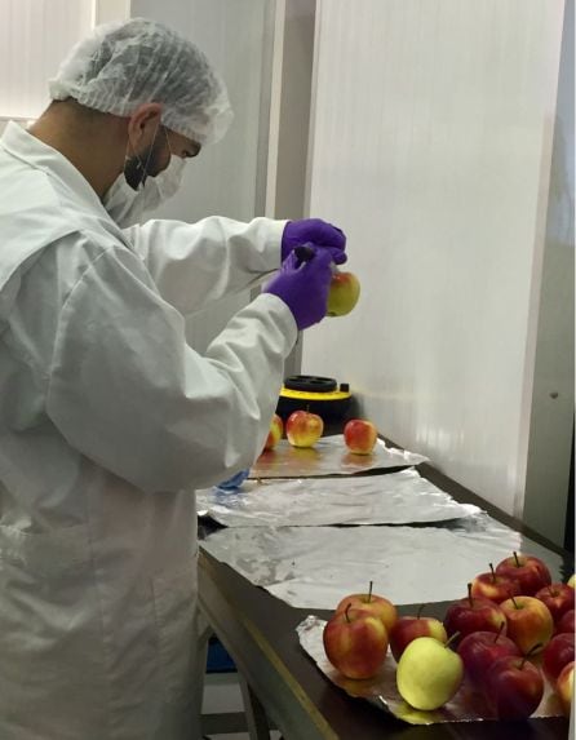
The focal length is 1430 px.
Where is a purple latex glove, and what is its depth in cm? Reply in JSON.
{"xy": [304, 286], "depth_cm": 191.2}
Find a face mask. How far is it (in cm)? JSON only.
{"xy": [145, 195], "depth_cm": 196.9}
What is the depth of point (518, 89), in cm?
227.1
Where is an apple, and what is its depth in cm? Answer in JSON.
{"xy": [355, 642], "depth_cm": 163.3}
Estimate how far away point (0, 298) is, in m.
1.658
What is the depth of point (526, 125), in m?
2.243
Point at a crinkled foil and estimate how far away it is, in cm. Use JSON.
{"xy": [370, 559], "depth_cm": 203.3}
